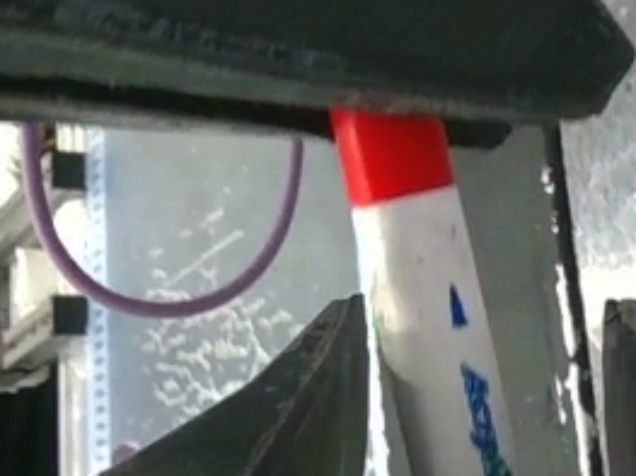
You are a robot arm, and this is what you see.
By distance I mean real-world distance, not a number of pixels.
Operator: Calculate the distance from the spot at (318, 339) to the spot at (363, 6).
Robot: 4.1 centimetres
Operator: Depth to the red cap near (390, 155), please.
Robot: 11.8 centimetres
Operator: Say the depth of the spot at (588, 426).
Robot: 32.6 centimetres
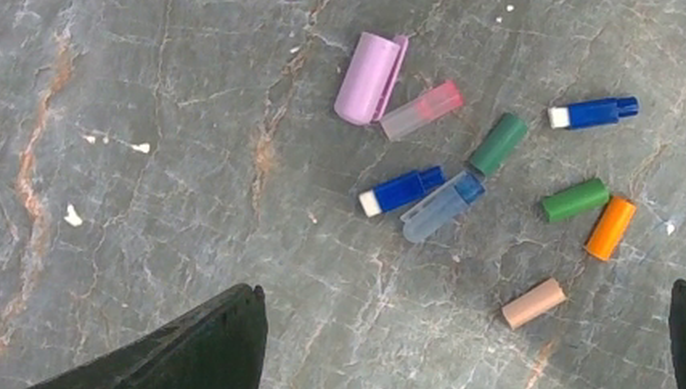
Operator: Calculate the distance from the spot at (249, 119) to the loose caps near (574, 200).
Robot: 15.8 centimetres
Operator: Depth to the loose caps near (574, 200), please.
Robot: 31.5 centimetres
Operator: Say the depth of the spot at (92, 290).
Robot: 36.1 centimetres
